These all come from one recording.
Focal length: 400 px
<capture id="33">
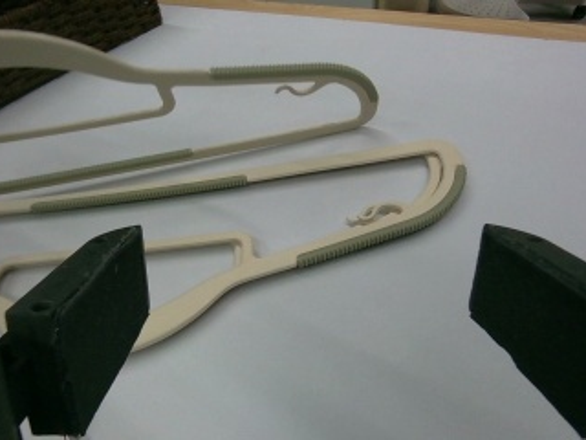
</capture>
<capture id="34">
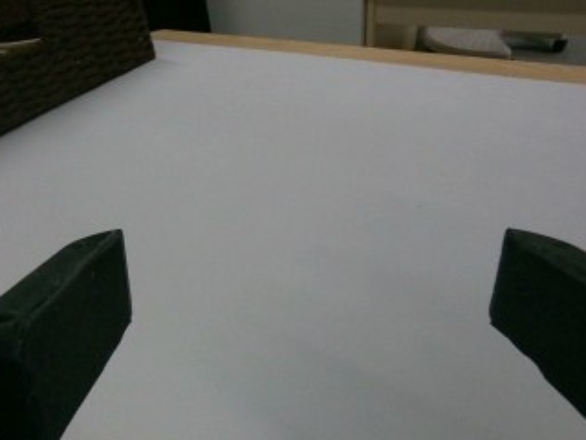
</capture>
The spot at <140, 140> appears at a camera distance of 37.4 cm.
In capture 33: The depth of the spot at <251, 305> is 19.7 cm.
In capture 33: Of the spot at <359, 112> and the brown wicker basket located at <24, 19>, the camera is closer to the spot at <359, 112>.
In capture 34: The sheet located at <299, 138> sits 34.8 cm from the camera.
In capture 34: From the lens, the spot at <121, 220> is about 28.6 cm away.
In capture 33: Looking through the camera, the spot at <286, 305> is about 19.5 cm away.
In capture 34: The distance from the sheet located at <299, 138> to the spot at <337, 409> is 23.3 cm.
